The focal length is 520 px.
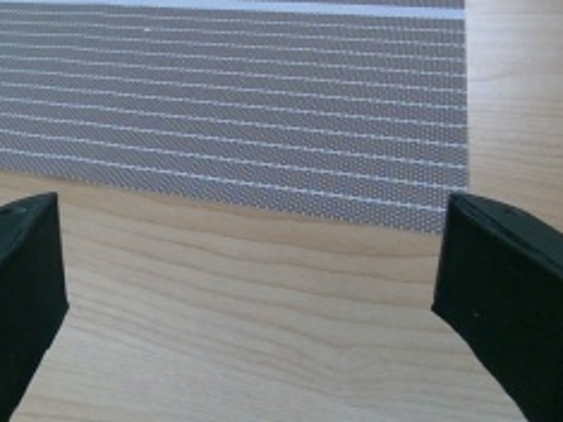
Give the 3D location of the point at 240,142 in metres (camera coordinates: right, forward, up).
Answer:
(-0.020, 0.253, 0.033)

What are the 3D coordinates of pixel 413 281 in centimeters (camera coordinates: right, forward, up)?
(4.9, 20.6, -2.6)

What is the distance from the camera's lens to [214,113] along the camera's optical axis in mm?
267

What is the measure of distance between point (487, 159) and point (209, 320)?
14.0 cm

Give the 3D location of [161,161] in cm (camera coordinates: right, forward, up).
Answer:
(-5.8, 24.8, 2.4)

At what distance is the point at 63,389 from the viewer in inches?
7.11

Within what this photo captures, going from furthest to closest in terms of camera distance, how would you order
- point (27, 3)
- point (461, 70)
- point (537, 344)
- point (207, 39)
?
point (27, 3), point (207, 39), point (461, 70), point (537, 344)

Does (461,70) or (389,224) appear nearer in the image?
(389,224)

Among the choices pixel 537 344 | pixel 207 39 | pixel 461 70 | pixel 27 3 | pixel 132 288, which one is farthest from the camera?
pixel 27 3

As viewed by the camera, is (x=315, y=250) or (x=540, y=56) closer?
(x=315, y=250)

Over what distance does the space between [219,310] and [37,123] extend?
15.5 centimetres

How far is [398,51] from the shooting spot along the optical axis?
0.29m

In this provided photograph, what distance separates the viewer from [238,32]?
31.1 centimetres

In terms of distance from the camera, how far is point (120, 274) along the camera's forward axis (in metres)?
0.21

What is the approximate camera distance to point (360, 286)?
20.5cm

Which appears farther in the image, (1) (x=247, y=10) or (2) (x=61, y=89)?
(1) (x=247, y=10)

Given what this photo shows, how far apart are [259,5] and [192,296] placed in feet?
0.68

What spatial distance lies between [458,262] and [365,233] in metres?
0.12

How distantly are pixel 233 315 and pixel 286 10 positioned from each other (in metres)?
0.21

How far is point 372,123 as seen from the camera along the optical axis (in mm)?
258

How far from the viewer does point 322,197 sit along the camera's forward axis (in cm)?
23.1

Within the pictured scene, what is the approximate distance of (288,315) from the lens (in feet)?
0.65

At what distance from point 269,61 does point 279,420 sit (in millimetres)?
193
